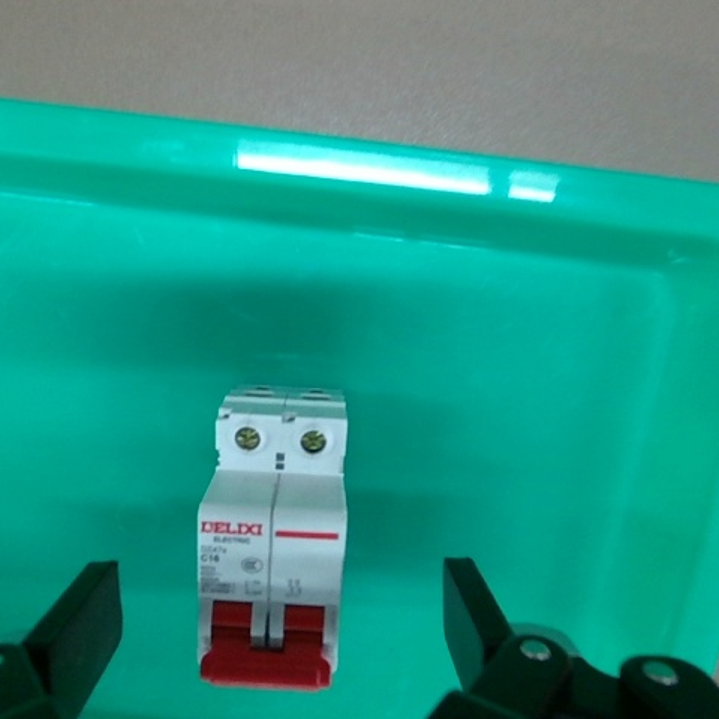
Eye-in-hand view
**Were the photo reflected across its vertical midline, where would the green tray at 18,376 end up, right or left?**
right

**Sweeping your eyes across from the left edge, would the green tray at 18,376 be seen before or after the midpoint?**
before

